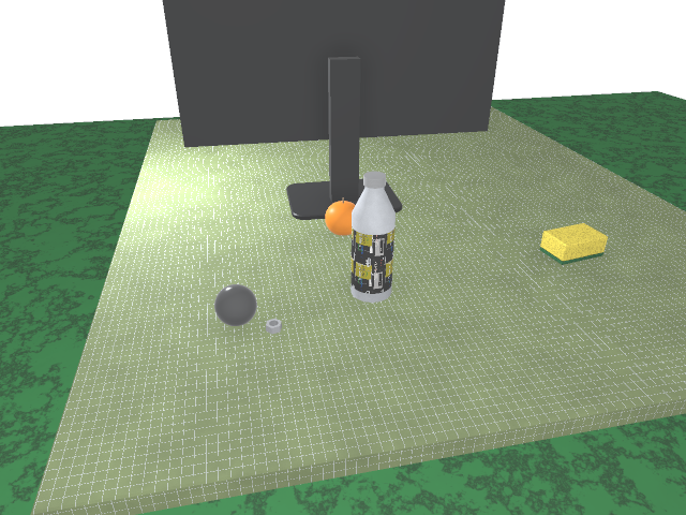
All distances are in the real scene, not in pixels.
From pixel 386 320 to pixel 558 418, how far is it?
25.2 centimetres

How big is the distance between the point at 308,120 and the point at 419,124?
0.220 m

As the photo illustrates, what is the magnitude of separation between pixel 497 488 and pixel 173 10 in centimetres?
140.9

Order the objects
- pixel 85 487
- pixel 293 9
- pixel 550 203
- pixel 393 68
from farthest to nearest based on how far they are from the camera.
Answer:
1. pixel 550 203
2. pixel 393 68
3. pixel 293 9
4. pixel 85 487

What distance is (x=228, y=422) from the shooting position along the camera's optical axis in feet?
1.899

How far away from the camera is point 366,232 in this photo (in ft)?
2.376

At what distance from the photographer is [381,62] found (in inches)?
38.52

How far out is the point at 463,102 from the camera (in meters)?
1.043

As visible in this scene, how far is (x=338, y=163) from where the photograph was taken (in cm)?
103.1

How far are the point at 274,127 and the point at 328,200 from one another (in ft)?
0.586

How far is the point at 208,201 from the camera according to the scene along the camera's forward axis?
1.097 m

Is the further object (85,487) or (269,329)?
(269,329)

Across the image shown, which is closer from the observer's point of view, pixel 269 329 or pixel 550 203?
pixel 269 329

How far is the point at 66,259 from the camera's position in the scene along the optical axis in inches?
102.81

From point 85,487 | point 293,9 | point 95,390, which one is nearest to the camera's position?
point 85,487

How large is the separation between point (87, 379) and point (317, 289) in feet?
1.088

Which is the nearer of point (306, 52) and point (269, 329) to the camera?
point (269, 329)

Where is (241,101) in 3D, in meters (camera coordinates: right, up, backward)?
(-0.183, 0.282, -0.968)

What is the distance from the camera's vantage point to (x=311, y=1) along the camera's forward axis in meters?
0.908

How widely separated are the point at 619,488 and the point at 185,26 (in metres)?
1.576

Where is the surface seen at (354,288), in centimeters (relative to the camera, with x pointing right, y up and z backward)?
(1.6, -4.5, -78.3)

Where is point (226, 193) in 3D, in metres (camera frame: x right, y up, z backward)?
(-0.246, 0.135, -1.131)

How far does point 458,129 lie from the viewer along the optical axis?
106.8cm
